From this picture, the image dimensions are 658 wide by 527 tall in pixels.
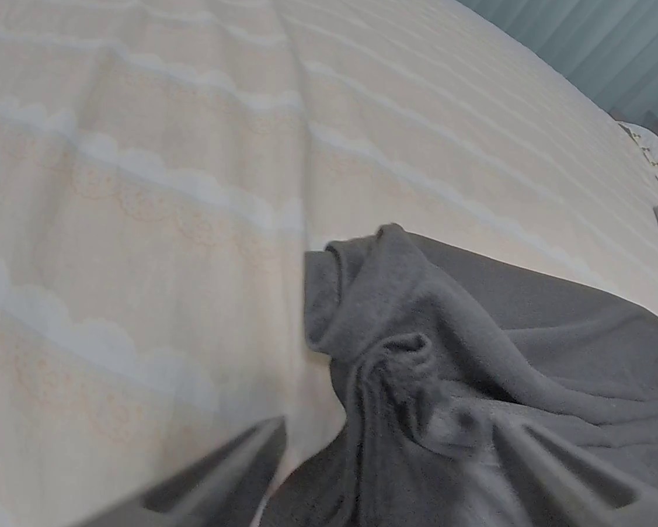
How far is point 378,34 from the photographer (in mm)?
298

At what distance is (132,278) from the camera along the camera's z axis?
0.348 ft

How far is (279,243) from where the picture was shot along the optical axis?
0.130 metres

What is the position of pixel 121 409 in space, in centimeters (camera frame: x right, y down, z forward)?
(-6.9, 4.6, 8.5)

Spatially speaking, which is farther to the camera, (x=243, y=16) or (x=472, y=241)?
(x=243, y=16)

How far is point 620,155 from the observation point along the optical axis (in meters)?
0.543

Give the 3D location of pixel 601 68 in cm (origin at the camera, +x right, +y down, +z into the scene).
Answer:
(128.5, -99.9, 94.7)

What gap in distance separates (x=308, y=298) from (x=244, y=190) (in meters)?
0.061

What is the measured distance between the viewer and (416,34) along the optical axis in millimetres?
350

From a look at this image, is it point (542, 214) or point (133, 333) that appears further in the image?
point (542, 214)

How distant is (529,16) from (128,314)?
5.589ft

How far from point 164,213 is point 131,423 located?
0.081 metres

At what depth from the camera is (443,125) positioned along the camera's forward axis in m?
0.229

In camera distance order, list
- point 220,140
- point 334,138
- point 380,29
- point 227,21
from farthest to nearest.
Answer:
1. point 380,29
2. point 227,21
3. point 334,138
4. point 220,140

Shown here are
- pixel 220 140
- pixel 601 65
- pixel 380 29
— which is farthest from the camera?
pixel 601 65

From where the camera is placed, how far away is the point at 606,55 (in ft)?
2.905

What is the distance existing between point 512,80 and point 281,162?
507 millimetres

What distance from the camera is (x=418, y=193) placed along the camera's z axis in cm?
17.5

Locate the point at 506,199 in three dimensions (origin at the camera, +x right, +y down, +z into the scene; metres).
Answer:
(0.136, -0.051, 0.206)

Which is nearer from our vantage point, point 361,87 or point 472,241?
point 472,241

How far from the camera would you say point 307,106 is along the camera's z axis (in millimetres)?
182

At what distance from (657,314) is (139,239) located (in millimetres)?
473

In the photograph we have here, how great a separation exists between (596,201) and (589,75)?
1463mm
